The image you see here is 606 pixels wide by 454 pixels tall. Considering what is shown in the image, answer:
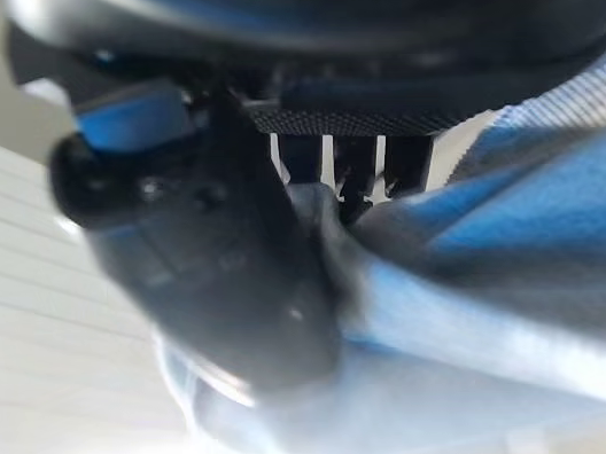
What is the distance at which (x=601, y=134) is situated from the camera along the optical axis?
2.11 inches

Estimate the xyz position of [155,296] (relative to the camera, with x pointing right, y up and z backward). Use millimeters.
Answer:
(-23, -11, -55)

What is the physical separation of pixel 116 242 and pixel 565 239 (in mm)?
71

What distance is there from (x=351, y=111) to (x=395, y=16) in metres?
0.018

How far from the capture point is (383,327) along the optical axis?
0.223ft

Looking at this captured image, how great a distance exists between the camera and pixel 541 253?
5.8 centimetres

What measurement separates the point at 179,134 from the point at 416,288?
0.156 feet

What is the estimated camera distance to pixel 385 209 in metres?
0.077

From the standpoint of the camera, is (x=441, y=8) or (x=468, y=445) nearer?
(x=441, y=8)

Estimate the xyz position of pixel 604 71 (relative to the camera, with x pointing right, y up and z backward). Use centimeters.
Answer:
(5.6, 2.9, -6.1)

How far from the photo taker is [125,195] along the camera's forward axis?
4.9 cm

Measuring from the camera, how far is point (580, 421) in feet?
0.206

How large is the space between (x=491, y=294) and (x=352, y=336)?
0.095ft

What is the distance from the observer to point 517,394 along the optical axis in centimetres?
6.5

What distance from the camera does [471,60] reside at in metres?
0.052

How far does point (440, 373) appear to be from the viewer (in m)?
0.069

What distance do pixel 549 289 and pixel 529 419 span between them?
29 millimetres

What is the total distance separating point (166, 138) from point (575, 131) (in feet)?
0.239

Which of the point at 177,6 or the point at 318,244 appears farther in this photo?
the point at 318,244

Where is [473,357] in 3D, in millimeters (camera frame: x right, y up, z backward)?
(32, -25, -63)
